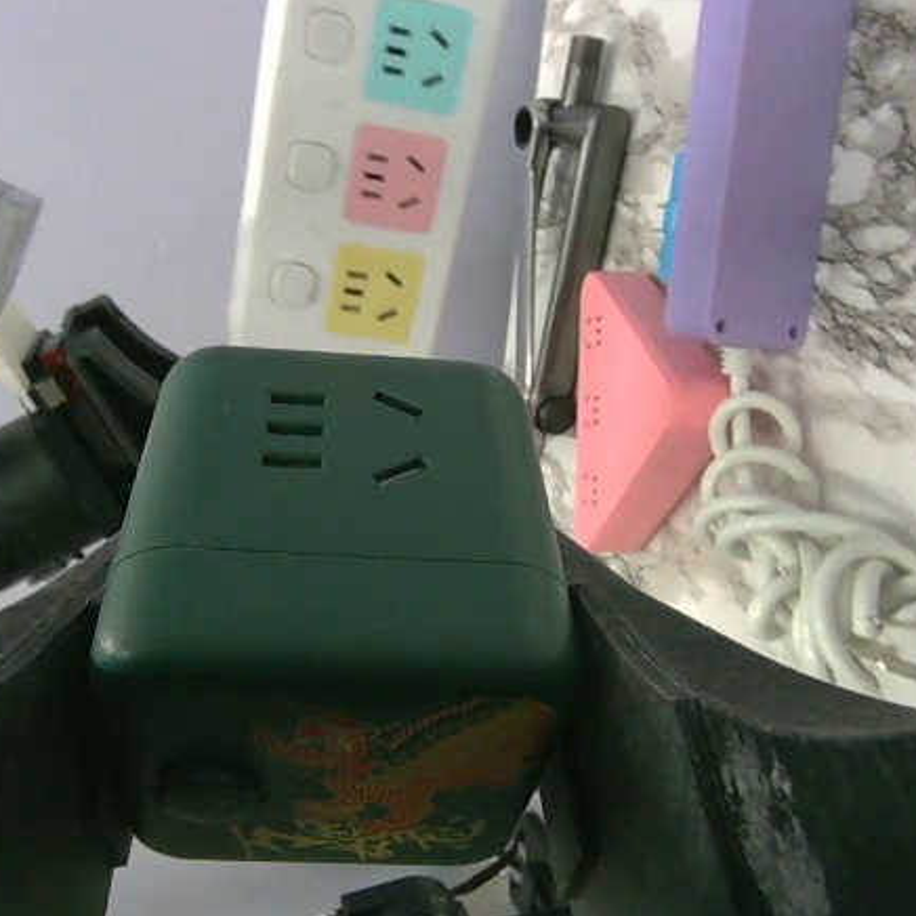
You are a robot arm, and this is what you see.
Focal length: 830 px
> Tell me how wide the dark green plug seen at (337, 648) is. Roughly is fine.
roughly 5 cm
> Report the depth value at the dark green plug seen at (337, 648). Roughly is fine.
roughly 9 cm
